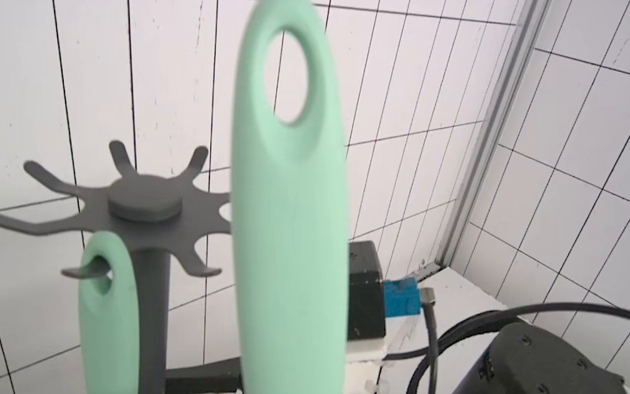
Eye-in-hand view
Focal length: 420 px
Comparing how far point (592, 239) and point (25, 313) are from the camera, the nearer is point (25, 313).
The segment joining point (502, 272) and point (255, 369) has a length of 88 centimeters.
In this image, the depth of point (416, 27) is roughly 57 centimeters.
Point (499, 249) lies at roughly 85 centimeters from the camera.
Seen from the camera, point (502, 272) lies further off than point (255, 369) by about 79 centimeters.
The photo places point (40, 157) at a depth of 34 centimeters.
